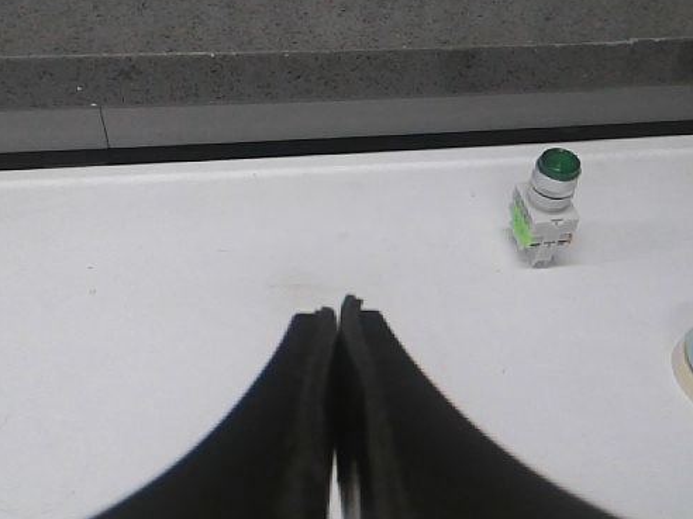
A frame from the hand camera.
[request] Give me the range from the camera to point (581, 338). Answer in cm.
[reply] 42.4 centimetres
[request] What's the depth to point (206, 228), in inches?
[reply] 18.3 inches
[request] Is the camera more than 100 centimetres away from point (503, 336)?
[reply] no
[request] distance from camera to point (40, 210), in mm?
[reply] 466 millimetres
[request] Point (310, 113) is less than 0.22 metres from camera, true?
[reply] no
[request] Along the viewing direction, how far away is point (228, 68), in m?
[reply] 0.444 metres
